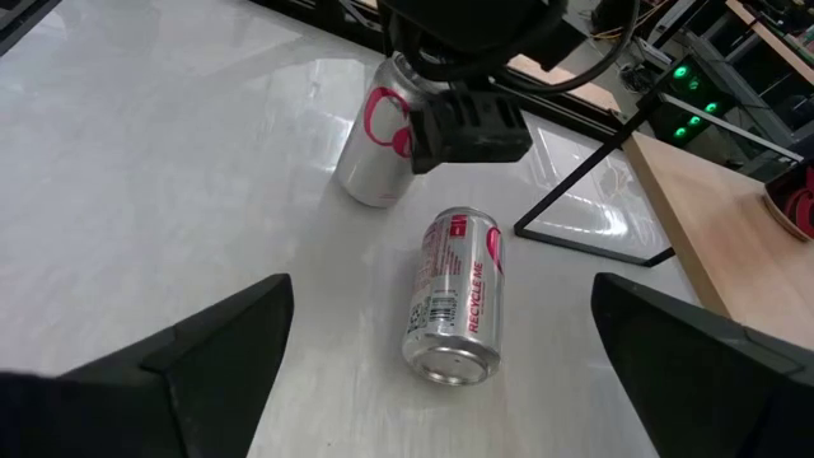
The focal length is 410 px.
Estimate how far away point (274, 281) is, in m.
0.098
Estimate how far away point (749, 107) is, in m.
2.479
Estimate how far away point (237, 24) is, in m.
0.432
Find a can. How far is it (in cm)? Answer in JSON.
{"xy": [450, 344], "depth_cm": 24.9}
